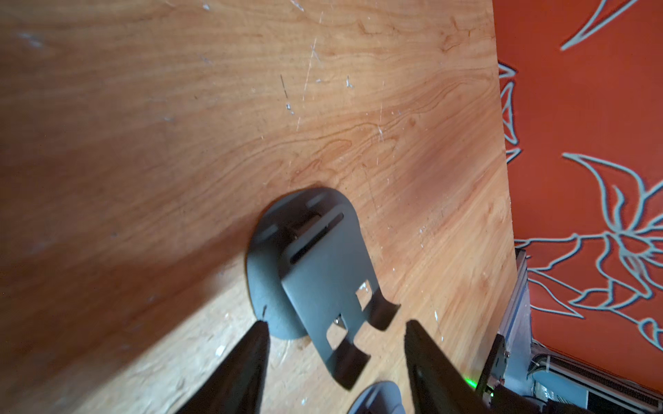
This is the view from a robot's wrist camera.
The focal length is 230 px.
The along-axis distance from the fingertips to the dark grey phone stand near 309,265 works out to 3.1 cm.
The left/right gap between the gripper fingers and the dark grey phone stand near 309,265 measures 1.3 cm to the left.
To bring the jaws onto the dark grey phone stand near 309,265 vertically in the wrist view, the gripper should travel 0.5 cm up.
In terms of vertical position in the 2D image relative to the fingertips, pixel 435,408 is further down.
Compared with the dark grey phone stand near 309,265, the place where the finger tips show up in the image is lower.
